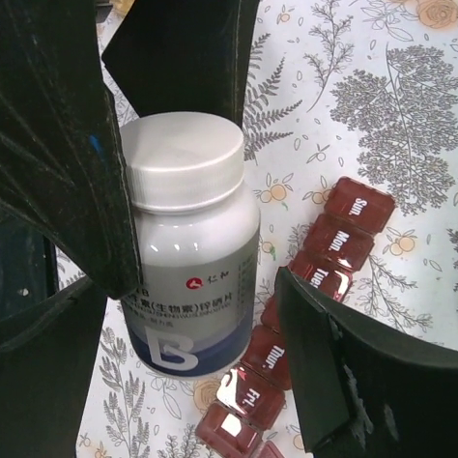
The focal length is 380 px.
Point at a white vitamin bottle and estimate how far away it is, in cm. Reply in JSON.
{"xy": [188, 317], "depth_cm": 11.4}
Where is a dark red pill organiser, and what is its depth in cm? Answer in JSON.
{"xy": [339, 243], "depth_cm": 24.6}
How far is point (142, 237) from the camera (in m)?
0.102
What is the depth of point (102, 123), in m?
0.079
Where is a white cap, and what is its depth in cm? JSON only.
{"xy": [185, 156], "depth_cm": 9.7}
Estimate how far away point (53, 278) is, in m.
0.330
